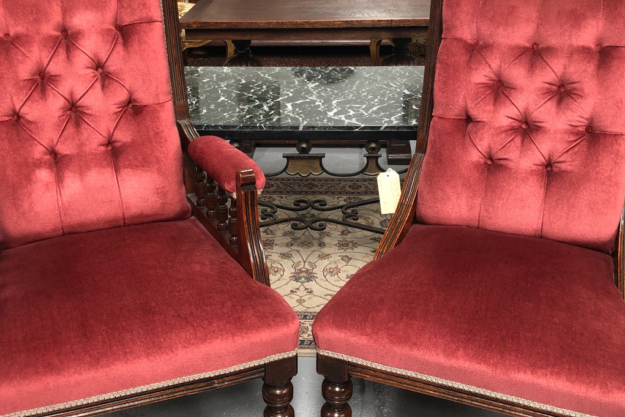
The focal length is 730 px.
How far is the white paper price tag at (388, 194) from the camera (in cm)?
201.2
